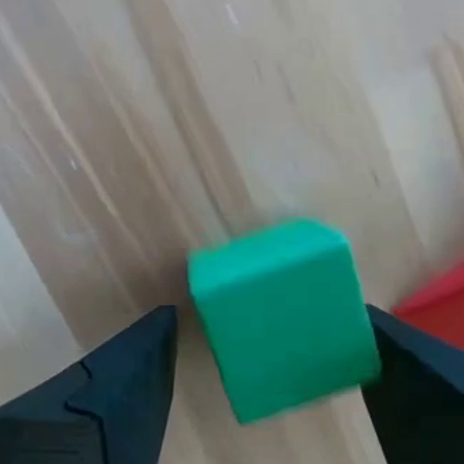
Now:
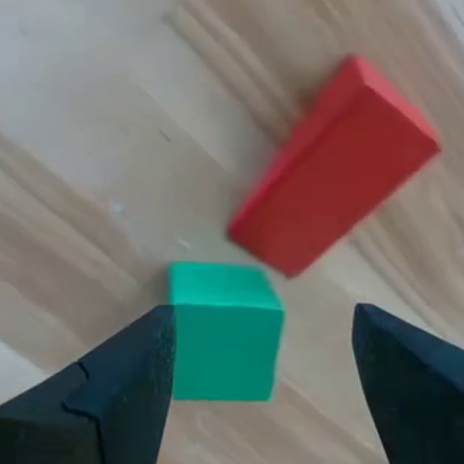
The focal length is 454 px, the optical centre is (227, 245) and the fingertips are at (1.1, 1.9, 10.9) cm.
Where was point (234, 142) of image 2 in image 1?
[444, 215]
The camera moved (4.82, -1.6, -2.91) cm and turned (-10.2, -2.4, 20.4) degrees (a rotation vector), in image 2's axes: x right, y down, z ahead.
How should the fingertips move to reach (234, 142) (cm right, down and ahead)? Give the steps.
Match in image 1: (444, 215)
Lens distortion: small
Corrected for the turn = (444, 215) rotated by (10.2, 2.4, -20.4) degrees = (437, 49)
Disparity in x = 437 - 234 = 203 px
Pixels from centre = 437 - 227 = 210 px
Depth = (focal length × move right - pixels from centre × move ahead) / disparity = (454 × 4.82 - 210 × (-2.91)) / 203 = (2188.28 - (-611.1)) / 203 = 2799.38 / 203 = 13.8 cm
Right of the camera = (x - centre x) × depth / focal length = (234 - 227) × 13.8 / 454 = 0.2 cm
Down from the camera = (y - centre y) × depth / focal length = (142 - 245) × 13.8 / 454 = -3.1 cm
From the fingertips = (right, down, depth) - fingertips = (0.2, -3.1, 13.8) - (1.1, 1.9, 10.9) = (-0.9, -5.0, 2.9) cm
Would the fingertips close on that exact spot? no
